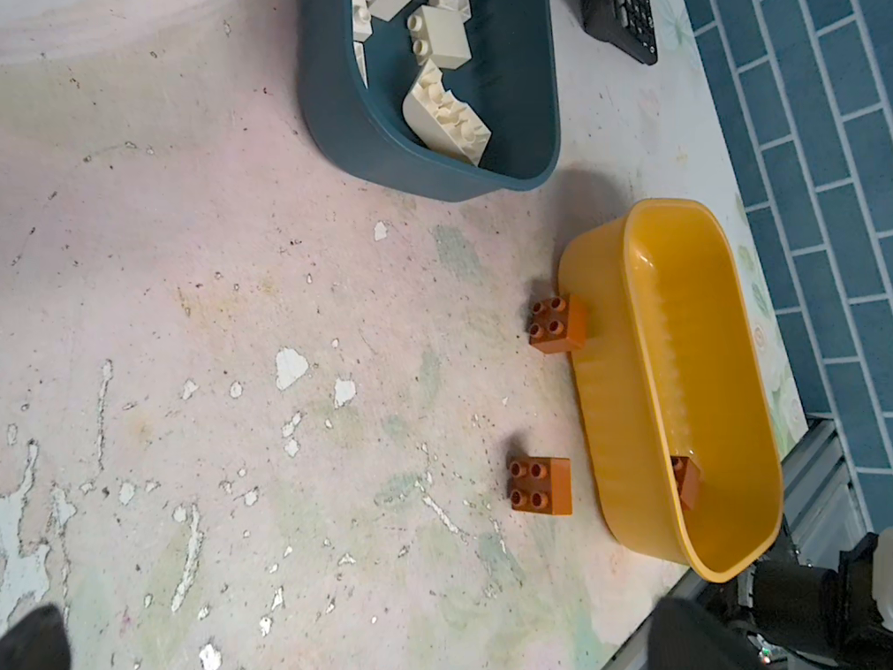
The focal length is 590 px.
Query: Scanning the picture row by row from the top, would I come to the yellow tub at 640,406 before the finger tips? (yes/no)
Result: yes
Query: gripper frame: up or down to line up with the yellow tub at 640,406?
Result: down
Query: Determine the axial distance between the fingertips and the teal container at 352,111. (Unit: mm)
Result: 240 millimeters
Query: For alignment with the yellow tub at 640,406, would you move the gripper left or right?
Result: right
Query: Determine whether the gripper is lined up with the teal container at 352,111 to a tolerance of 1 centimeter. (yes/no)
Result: no
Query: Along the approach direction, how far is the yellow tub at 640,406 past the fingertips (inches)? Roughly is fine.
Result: 10 inches
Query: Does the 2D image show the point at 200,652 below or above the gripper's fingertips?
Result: below
